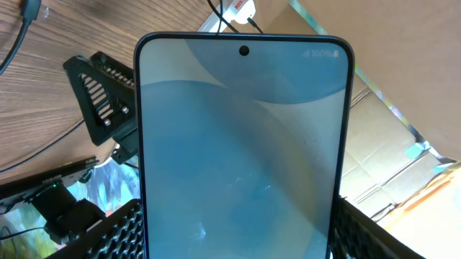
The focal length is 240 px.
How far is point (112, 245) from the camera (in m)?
0.07
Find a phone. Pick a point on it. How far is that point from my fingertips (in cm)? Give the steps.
Where the fingertips would meet: at (228, 212), depth ≈ 9.5 cm
Phone: at (243, 94), depth ≈ 8.0 cm
Forward = object depth − fingertip depth = 8.0 − 9.5 = -1.5 cm
Right of the fingertips ≈ 0.5 cm
Down from the fingertips ≈ -4.6 cm
Distance = √(forward² + right² + down²) = √((-1.5)² + 0.5² + (-4.6)²) = 4.9 cm
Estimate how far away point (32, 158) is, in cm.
42.2
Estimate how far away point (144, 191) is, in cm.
8.8
